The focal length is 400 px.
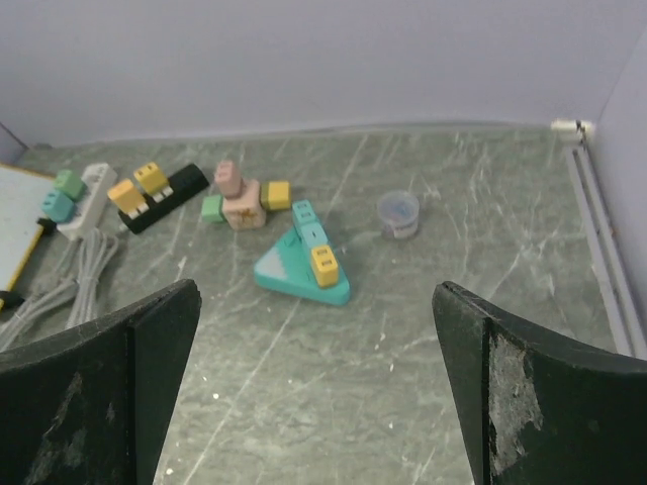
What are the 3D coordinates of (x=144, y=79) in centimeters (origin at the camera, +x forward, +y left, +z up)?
(72.0, 34.2, 29.3)

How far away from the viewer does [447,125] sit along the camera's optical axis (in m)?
0.715

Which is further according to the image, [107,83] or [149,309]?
[107,83]

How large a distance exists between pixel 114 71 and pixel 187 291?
74.1 centimetres

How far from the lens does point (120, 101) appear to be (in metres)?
0.772

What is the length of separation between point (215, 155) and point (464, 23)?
0.487 m

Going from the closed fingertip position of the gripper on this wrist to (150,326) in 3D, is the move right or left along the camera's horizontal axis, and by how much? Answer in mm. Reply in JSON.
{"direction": "left", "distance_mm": 48}

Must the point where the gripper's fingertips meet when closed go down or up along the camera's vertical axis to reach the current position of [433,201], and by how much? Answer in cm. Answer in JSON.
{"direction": "up", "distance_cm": 7.7}

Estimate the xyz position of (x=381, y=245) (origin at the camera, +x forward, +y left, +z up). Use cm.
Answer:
(59.5, -7.5, -0.8)

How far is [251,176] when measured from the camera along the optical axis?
0.725 meters

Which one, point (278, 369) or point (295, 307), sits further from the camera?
point (295, 307)

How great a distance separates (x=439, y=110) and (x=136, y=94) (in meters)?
0.566

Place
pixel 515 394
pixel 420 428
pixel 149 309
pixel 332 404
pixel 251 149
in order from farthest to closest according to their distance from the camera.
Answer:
pixel 251 149 → pixel 332 404 → pixel 420 428 → pixel 149 309 → pixel 515 394

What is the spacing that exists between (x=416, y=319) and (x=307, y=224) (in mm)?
191

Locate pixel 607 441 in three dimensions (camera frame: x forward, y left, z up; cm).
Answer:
(5.9, -4.1, -3.0)

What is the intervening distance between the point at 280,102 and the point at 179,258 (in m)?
0.332

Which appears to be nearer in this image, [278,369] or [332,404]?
[332,404]

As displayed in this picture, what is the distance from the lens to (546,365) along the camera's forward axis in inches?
2.83

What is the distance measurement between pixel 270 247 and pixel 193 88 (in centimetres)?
34.2

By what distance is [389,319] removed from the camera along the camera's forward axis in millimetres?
527

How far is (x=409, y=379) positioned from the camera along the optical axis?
1.575 feet

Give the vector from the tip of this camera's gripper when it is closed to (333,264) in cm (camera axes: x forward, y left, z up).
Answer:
(35.0, -0.6, -1.4)

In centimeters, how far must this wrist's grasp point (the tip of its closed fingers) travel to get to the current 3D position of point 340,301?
39.2

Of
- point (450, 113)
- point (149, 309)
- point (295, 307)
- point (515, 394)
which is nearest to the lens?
point (515, 394)

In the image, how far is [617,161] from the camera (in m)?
0.592

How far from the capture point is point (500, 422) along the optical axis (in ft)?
0.298

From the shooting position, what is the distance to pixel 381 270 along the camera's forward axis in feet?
1.875
